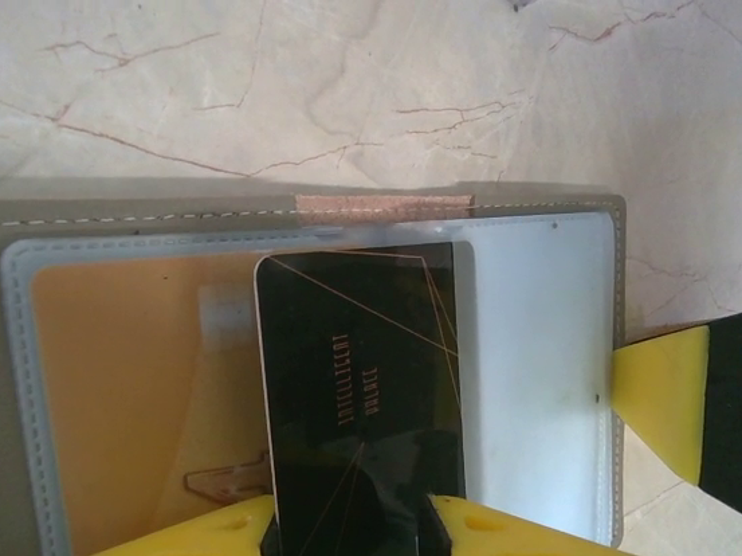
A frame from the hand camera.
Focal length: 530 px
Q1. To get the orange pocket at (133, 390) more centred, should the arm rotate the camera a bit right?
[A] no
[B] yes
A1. [A]

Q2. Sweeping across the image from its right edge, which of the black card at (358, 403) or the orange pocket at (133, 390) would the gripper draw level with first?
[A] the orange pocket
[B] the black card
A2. [B]

